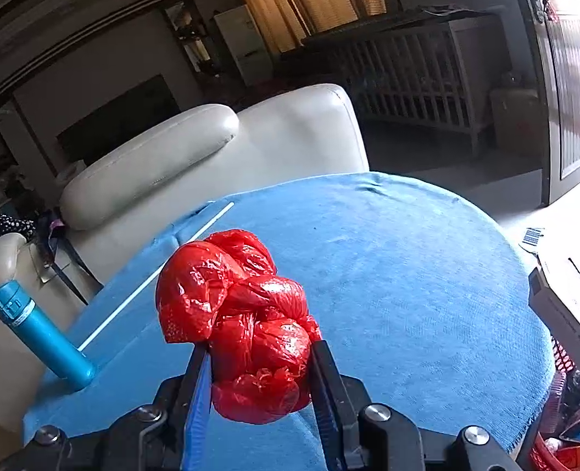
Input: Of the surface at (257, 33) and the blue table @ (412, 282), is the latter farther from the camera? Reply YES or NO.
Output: NO
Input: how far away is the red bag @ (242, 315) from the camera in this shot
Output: around 108 mm
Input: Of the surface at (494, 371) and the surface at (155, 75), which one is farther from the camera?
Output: the surface at (155, 75)
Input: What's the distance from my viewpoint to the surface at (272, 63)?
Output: around 4174 mm
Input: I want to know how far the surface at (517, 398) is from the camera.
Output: around 240 mm
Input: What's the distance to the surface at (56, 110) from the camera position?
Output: around 3454 mm
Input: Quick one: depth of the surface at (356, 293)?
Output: around 444 mm
